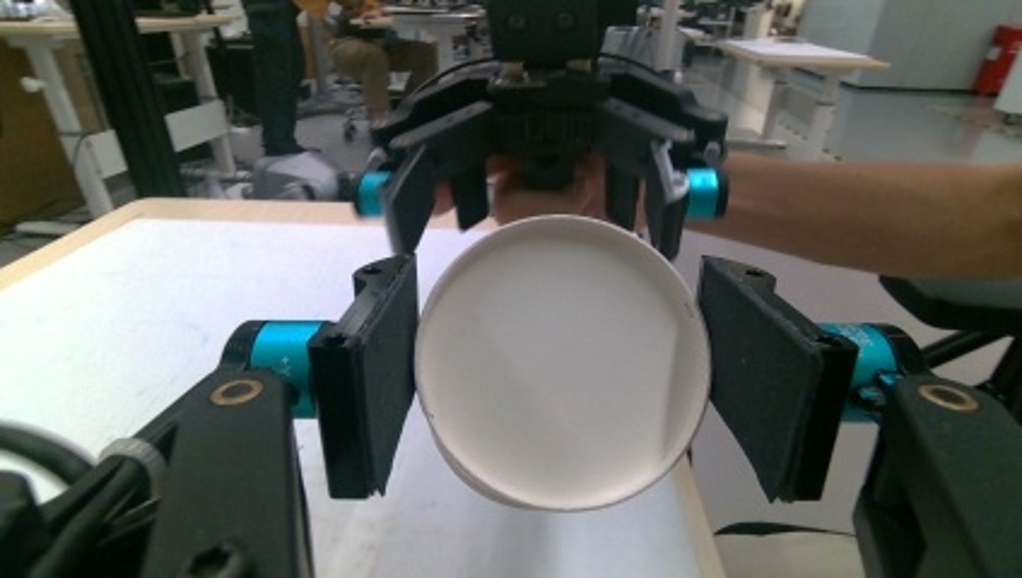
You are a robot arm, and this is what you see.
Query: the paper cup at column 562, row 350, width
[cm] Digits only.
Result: 4.7
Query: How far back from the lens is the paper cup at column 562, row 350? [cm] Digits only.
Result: 8.4
